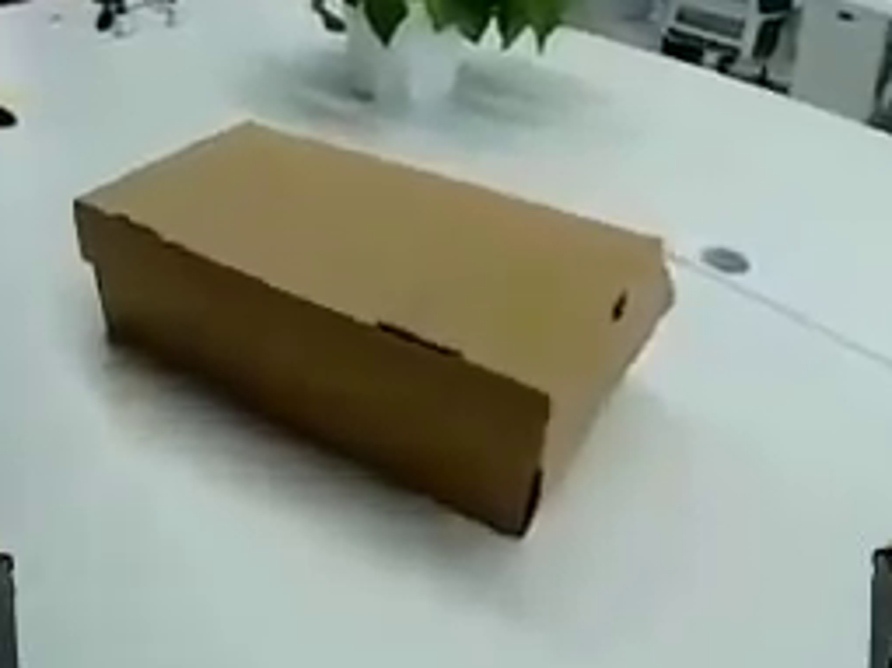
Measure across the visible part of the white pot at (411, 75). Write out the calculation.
True size ≈ 13.7 cm
Opposite edges: (348, 55), (463, 55)
Size in pixels = 463 − 348 = 115 px
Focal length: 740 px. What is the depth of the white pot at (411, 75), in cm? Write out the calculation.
Depth = focal length × true size ÷ size in pixels = 740 × 13.7 ÷ 115 = 88.2 cm
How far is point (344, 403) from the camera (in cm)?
33.6
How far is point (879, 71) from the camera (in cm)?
263.4
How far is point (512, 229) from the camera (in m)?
0.389
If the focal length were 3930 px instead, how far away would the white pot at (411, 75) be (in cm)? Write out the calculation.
Depth = focal length × true size ÷ size in pixels = 3930 × 13.7 ÷ 115 = 468.2 cm
